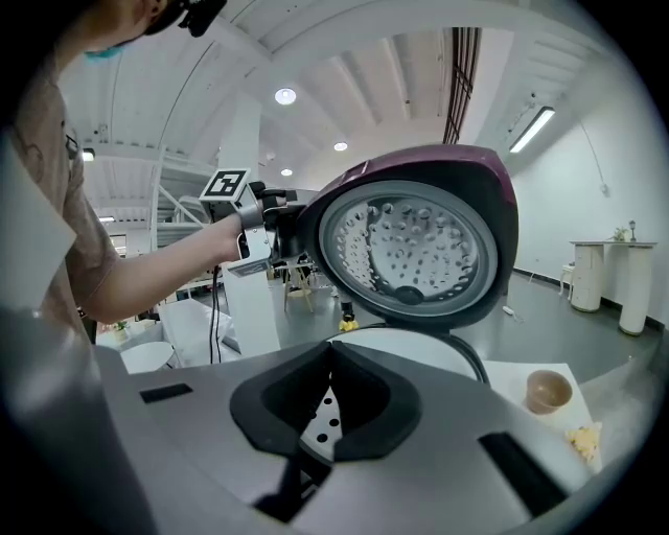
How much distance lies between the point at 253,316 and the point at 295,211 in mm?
1111

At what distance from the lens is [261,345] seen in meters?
1.109

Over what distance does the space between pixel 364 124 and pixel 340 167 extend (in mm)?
2162

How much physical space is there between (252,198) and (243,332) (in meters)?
1.203

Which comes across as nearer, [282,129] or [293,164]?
[282,129]

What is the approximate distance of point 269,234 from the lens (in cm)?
20.3

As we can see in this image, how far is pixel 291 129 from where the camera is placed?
471.4 cm

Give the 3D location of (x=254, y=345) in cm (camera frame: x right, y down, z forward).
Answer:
(-62.7, 63.1, 108.1)

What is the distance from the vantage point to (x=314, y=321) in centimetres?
206.3

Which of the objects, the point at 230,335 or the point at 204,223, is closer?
the point at 204,223

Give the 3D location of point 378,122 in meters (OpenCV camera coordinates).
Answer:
(1.890, -6.079, 5.245)

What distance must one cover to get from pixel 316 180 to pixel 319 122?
8.795 ft

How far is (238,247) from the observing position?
191mm

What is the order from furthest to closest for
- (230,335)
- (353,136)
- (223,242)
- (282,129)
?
1. (353,136)
2. (282,129)
3. (230,335)
4. (223,242)

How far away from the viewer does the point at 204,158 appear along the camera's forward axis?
1548 millimetres

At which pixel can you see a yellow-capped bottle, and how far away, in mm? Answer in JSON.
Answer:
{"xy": [346, 319], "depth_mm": 447}

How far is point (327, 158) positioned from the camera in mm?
6598

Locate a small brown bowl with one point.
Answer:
[549, 390]

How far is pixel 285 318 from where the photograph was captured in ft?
7.449
